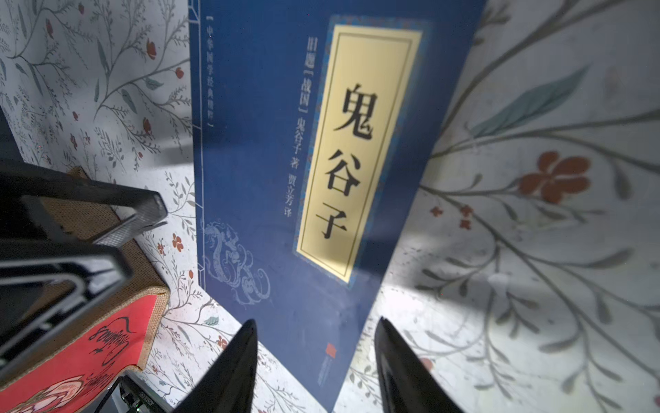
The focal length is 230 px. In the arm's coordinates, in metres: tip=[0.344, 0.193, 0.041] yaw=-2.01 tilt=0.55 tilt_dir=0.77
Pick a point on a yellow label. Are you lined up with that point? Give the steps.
Yellow label: at (372, 53)
Going straight down, the gripper lands at: (351, 292)
Error right in the image: about 0.007 m
Error up in the image: about 0.100 m
Image right, in the arm's axes = (cos(yaw), sin(yaw)) = (cos(-2.01), sin(-2.01)) = (-0.425, -0.905)
Image up, in the arm's axes = (-sin(yaw), cos(yaw)) = (0.905, -0.425)
Move = error right * image right + error up * image up = 0.007 * (-0.425, -0.905) + 0.100 * (0.905, -0.425) = (0.088, -0.049) m
New position = tip + move = (0.344, 0.193) + (0.088, -0.049) = (0.432, 0.144) m
Length of the move = sqrt(0.088^2 + (-0.049)^2) = 0.101 m
Lined up (within 0.02 m)? 0.101 >= 0.02, so no
